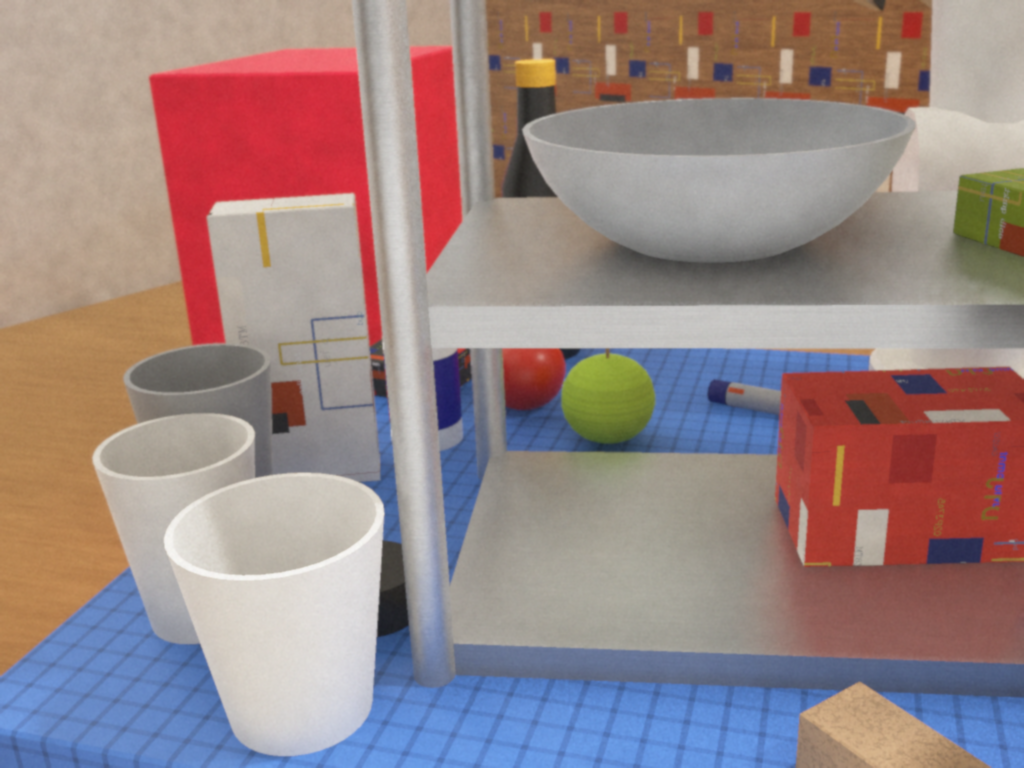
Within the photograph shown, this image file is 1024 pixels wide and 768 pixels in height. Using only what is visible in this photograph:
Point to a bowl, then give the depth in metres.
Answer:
(717, 188), 0.409 metres

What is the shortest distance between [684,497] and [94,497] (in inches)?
79.29

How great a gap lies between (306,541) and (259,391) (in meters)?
0.115

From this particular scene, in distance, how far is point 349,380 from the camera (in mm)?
645

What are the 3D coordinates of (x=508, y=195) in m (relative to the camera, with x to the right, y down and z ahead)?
(-0.003, -0.145, 0.817)

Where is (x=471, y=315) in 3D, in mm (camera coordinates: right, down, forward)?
(-16, -27, 420)

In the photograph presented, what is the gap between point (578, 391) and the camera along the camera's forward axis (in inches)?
26.98

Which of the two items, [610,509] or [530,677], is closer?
[530,677]

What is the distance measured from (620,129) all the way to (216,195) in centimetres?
124.1

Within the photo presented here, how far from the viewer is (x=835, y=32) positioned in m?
3.651

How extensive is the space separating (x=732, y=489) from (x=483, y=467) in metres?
0.154

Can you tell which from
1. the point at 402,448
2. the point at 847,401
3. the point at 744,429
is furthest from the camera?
the point at 744,429

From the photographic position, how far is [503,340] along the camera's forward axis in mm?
422

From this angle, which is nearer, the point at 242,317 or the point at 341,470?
the point at 242,317

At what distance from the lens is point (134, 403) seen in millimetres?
553

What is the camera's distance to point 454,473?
67.8 centimetres

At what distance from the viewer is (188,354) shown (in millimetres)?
603

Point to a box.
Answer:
[902, 466]

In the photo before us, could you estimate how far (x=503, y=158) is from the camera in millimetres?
4885
